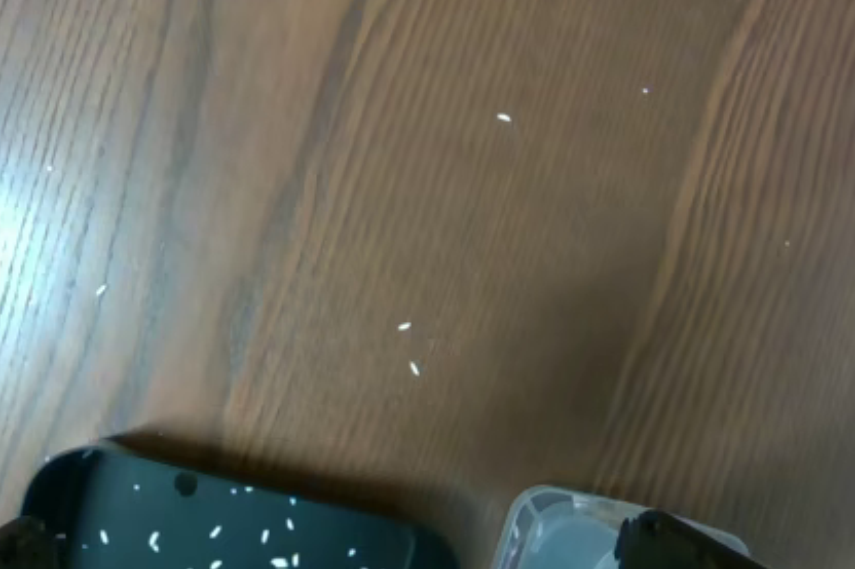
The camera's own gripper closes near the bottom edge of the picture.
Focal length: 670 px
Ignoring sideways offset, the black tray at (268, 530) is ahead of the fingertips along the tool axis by 170 mm.
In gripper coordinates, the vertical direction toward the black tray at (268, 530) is down.
